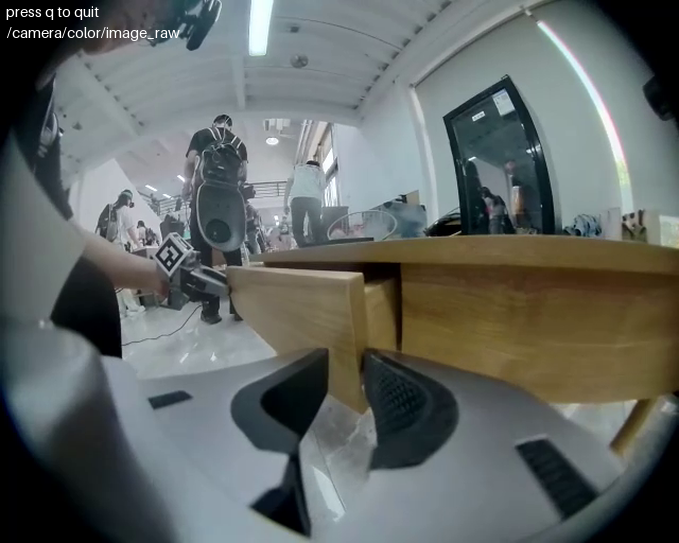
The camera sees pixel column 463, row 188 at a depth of 1.8 feet.
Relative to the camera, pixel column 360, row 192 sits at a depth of 9.4 feet.
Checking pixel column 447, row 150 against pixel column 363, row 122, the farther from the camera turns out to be pixel column 363, row 122.
